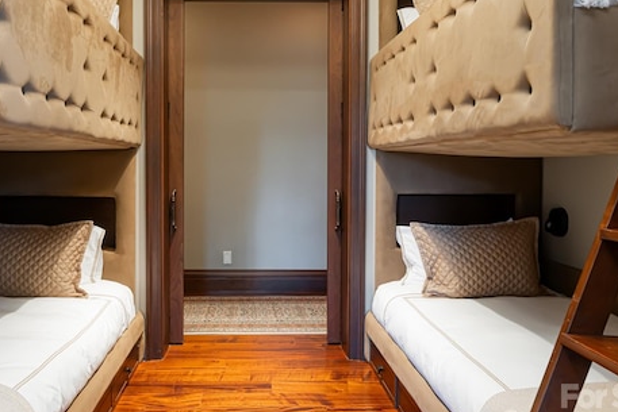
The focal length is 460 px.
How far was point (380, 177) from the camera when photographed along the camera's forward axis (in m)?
2.60

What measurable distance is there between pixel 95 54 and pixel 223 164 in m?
2.17

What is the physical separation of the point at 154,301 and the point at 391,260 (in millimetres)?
1353

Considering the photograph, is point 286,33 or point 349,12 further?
point 286,33

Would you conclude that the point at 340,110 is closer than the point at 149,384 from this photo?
No

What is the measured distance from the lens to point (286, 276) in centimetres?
393

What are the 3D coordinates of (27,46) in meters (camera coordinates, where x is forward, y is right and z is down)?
(1.12, -0.75, -0.42)

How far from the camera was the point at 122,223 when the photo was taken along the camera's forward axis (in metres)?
2.45

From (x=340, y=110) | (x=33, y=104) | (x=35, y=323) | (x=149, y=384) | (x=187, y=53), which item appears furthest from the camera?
(x=187, y=53)

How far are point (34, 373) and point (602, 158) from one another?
2.48 m

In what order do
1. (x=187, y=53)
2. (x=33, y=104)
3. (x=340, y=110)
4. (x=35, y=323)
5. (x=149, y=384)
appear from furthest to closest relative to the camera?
1. (x=187, y=53)
2. (x=340, y=110)
3. (x=149, y=384)
4. (x=35, y=323)
5. (x=33, y=104)

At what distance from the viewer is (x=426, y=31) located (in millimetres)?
1711

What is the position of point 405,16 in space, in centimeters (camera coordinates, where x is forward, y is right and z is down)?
(243, 51, -102)

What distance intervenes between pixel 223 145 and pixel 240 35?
37.1 inches

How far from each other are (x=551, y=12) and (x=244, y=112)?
9.86 ft

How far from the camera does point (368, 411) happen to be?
7.01 ft

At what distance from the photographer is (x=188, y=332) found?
9.82 feet

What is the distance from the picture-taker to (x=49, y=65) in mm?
1258

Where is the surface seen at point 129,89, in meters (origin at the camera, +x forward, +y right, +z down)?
(2.19, -0.91, -0.59)

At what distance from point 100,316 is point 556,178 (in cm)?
240

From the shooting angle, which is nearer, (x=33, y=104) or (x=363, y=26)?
(x=33, y=104)

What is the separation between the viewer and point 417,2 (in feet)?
7.71

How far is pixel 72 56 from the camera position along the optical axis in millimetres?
1444
